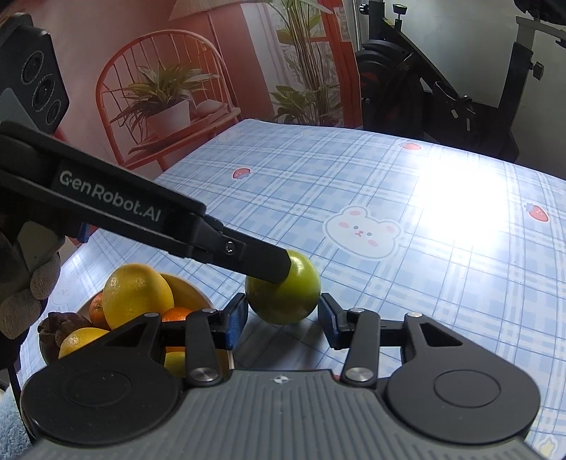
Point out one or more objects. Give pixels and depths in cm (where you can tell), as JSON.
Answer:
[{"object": "dark fruit", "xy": [60, 326]}, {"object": "large lemon", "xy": [138, 294], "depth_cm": 15.6}, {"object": "green fruit", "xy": [287, 297], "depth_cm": 12.7}, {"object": "bowl", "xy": [198, 294], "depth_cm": 17.0}]

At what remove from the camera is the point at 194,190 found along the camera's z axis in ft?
1.122

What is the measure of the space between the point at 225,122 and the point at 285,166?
574mm

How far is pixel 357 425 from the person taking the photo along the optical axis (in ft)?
0.126

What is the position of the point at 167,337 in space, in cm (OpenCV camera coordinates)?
(-4.1, 3.8, 8.5)

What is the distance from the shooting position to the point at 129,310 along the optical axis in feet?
0.488

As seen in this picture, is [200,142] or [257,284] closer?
[257,284]

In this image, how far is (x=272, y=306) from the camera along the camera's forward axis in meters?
0.129

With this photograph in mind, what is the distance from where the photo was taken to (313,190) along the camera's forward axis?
10.82 inches

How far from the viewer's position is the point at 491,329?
0.395 feet

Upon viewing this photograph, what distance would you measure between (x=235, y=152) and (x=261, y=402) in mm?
398

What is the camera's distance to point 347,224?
0.225 m

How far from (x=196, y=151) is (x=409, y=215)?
0.388 m

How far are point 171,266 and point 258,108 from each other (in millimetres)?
734

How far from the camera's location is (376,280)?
0.177m

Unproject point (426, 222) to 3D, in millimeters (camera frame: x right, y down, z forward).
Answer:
(125, -9, 202)

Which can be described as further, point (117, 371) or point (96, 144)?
point (96, 144)

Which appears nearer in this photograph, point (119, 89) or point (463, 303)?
point (463, 303)
